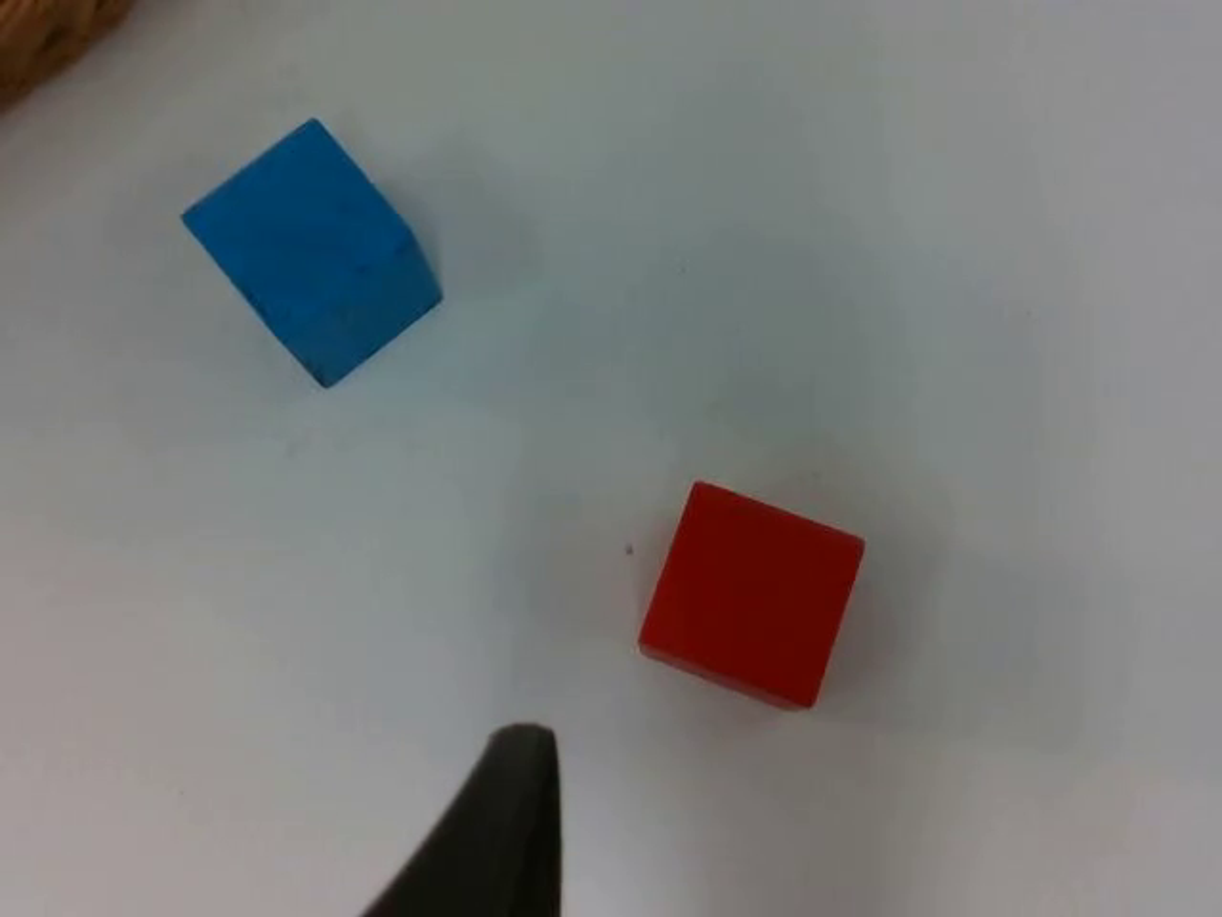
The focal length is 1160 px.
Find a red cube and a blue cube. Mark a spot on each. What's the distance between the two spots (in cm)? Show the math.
Red cube: at (753, 591), depth ≈ 30.7 cm
Blue cube: at (302, 234), depth ≈ 33.6 cm
Offset in the image plane ≈ 16.1 cm
Depth offset = 33.6 - 30.7 = 2.9 cm
Straight-line distance = √(offset in the image plane² + depth offset²) = √(16.1² + 2.9²) = 16.4 cm
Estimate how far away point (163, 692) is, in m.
0.356
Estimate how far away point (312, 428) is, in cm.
37.3
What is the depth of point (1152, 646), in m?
0.349
